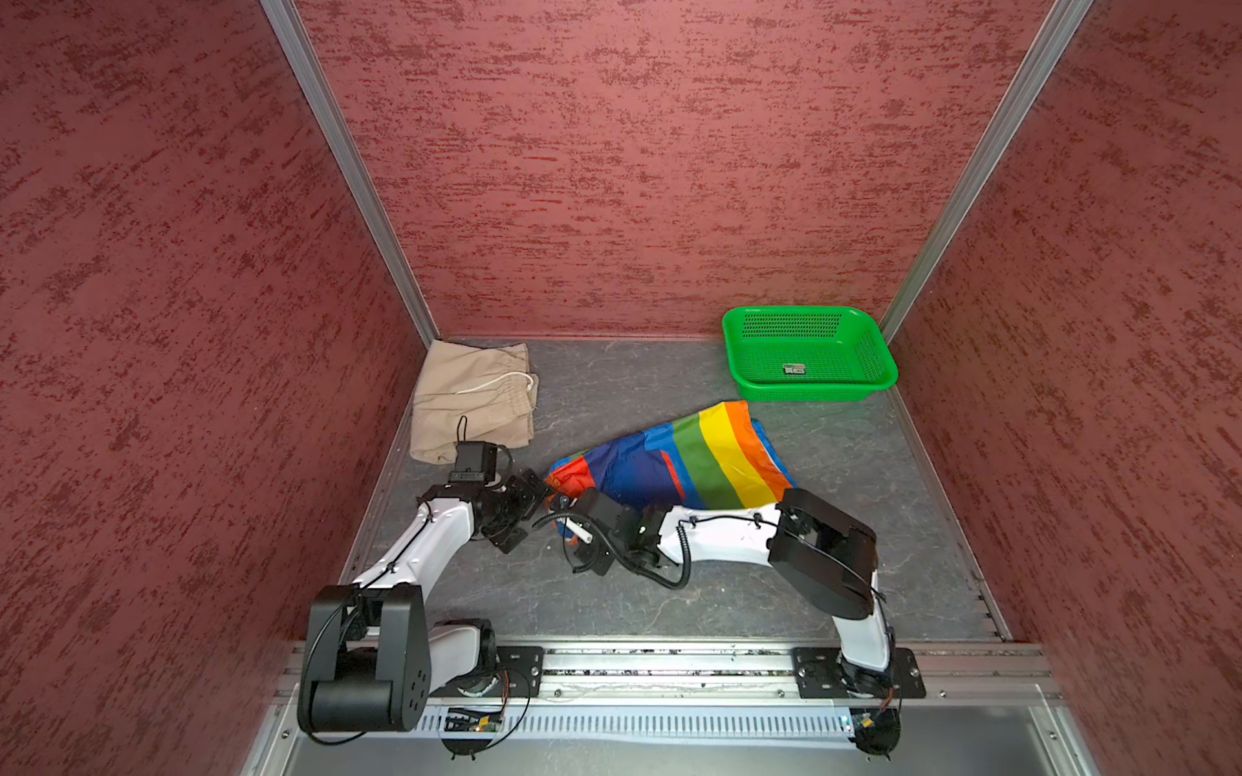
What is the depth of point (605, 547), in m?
0.67
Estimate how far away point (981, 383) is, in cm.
92.4
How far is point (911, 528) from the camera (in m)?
0.92
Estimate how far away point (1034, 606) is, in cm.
79.3
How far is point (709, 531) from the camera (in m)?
0.59
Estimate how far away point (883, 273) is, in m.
1.12
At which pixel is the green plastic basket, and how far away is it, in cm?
(834, 355), 121.2 cm
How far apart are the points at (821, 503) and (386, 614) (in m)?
0.45
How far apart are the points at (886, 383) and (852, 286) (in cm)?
25.8
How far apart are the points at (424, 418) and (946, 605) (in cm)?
109.3
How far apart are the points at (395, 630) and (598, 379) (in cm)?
78.0
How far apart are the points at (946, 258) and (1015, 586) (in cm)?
67.0
